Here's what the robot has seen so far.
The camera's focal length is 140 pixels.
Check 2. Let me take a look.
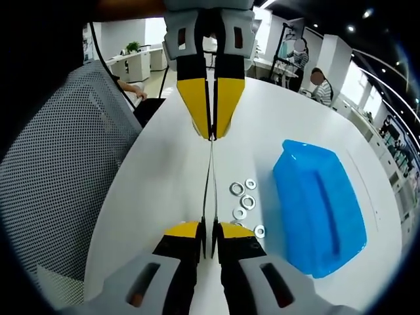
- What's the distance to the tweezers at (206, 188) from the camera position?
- 6.4in
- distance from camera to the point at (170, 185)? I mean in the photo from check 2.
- 6.3in
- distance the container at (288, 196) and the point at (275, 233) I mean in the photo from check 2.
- 1.8in
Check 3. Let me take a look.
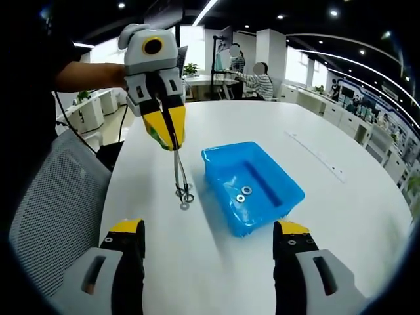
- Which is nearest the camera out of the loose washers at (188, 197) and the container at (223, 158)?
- The loose washers
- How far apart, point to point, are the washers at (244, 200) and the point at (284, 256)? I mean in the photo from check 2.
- 3.4in
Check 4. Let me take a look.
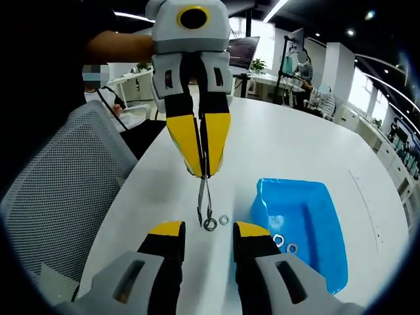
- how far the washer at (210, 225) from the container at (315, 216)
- 6.6in
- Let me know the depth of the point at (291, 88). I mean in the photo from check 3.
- 99.2in
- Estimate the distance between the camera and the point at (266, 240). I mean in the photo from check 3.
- 6.7in
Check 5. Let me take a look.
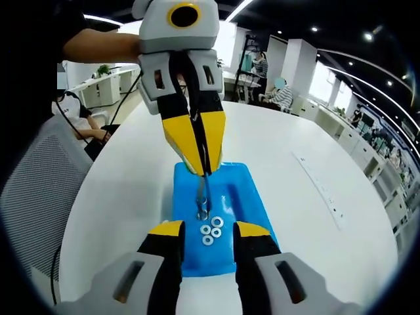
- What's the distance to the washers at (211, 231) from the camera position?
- 7.3in
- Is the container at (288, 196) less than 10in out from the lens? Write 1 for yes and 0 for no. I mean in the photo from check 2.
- 1
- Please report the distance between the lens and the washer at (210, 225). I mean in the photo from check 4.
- 6.8in
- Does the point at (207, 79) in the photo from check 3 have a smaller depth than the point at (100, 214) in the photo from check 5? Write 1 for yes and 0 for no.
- 0
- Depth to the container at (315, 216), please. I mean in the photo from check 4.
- 6.3in
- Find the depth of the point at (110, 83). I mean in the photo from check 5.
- 84.1in
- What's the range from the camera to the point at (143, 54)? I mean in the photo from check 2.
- 84.5in
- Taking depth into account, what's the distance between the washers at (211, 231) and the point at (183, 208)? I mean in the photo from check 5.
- 2.3in
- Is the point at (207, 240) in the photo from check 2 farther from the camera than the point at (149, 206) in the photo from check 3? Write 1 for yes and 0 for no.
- 0
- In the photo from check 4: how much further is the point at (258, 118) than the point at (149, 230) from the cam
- 11.2in
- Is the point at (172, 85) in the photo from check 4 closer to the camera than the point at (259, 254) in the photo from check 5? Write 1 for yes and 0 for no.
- 0
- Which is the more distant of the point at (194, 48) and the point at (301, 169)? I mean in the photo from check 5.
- The point at (301, 169)
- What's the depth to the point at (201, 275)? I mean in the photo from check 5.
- 4.0in
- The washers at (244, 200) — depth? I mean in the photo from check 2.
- 6.2in
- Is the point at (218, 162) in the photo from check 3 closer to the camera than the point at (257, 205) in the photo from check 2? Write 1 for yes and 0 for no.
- 0
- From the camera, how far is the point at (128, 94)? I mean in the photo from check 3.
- 5.4in
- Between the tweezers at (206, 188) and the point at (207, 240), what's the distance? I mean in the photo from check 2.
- 2.4in
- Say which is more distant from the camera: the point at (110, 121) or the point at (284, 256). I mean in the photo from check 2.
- The point at (110, 121)
